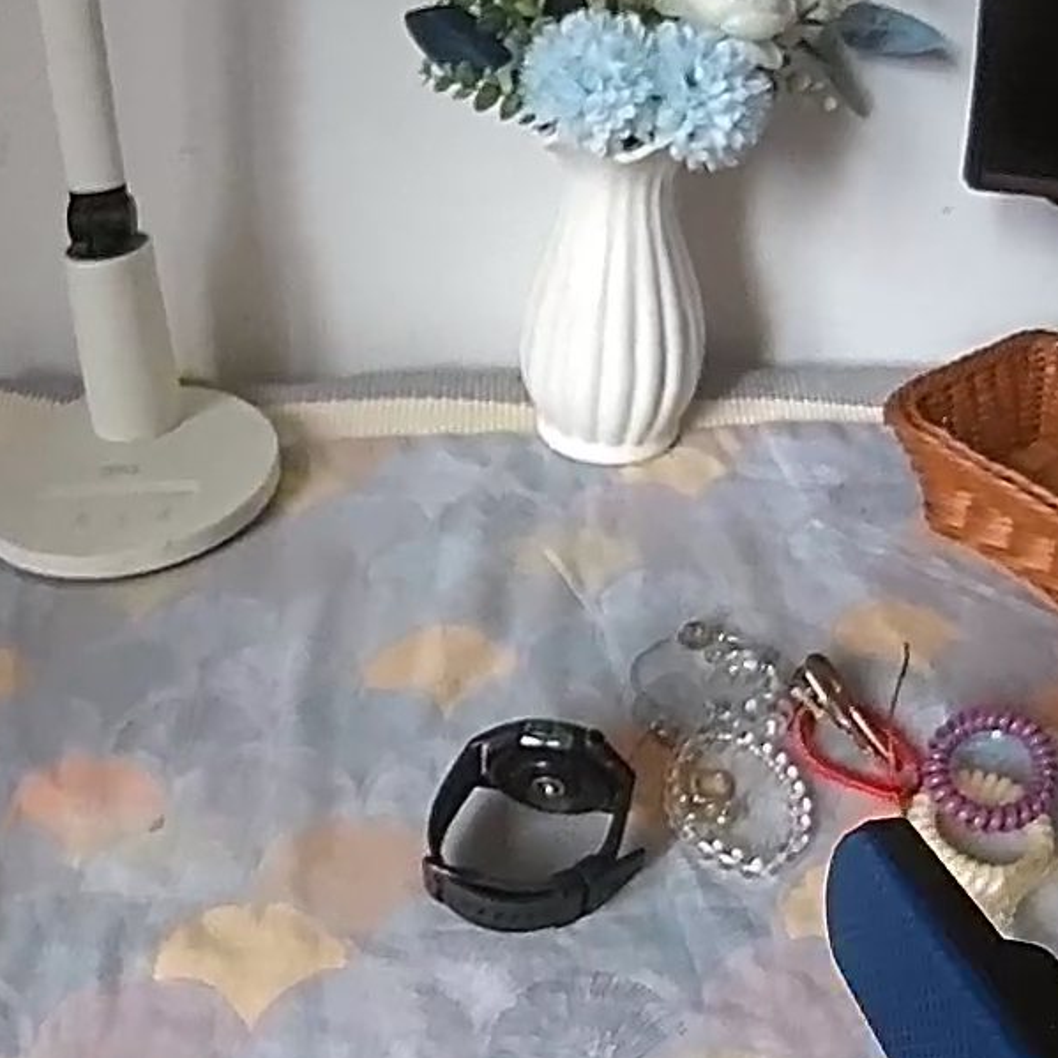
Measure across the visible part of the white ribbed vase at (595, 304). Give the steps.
Real size ≈ 8.4 cm
Opposite edges: (528, 298), (702, 316)
Apparent size = √((702 − 528)² + (316 − 298)²) = 175 px
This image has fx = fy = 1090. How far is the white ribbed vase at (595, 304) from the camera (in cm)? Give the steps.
Distance from the camera = focal length × real size ÷ apparent size = 1090 × 8.4 ÷ 175 = 52.3 cm
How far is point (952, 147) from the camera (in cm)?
54.5
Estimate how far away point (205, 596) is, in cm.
47.1
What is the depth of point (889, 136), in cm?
54.6
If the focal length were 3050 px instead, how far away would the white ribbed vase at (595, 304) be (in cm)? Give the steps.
Distance from the camera = focal length × real size ÷ apparent size = 3050 × 8.4 ÷ 175 = 146.4 cm
